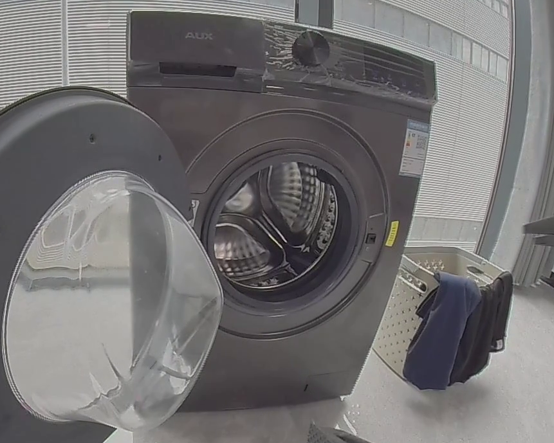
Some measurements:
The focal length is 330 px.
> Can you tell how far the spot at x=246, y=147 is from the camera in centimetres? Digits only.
56.9
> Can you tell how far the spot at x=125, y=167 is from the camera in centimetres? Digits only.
32.7
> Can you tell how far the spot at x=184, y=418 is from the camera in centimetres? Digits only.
69.6
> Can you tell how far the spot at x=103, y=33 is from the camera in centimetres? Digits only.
101.4
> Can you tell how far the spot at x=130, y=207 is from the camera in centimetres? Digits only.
32.7
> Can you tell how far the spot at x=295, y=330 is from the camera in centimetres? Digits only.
73.1
